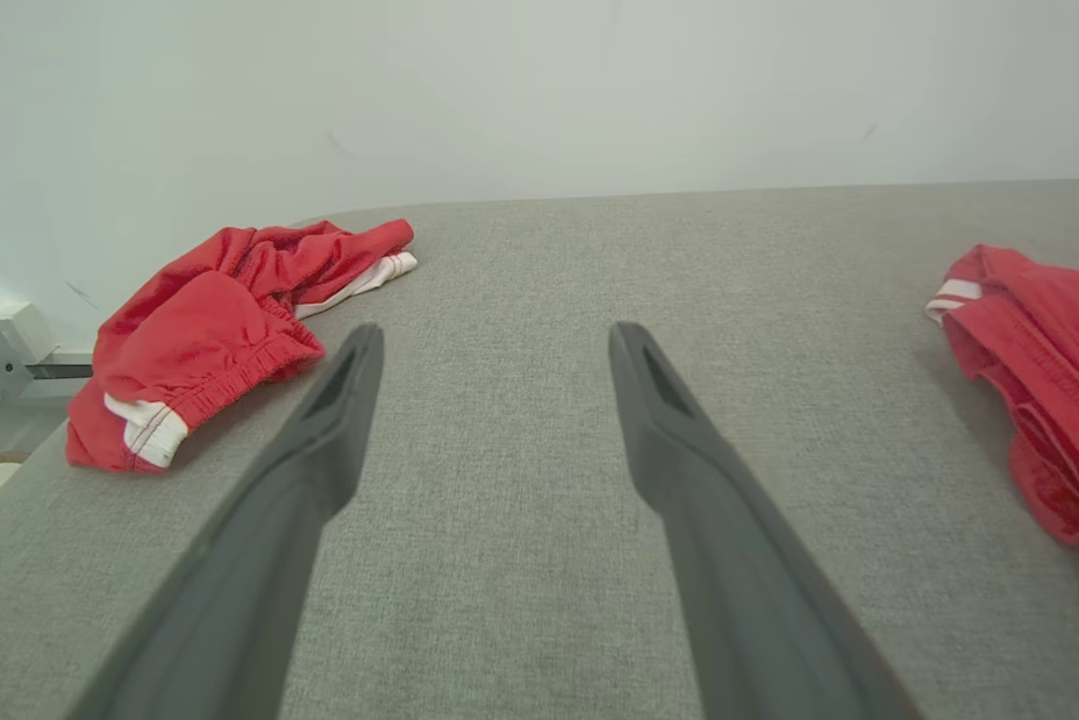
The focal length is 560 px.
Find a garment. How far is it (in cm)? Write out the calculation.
Location: (206, 337)
Endpoints: (67, 437), (352, 234)
Apparent size = √((352 - 67)² + (437 - 234)²) = 350 px
Physical size ≈ 19.4 cm
Depth = focal length · physical size / apparent size = 560 · 19.4 / 350 = 31.0 cm
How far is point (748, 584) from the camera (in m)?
0.062
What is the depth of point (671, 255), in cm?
36.1
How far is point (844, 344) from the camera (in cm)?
27.0
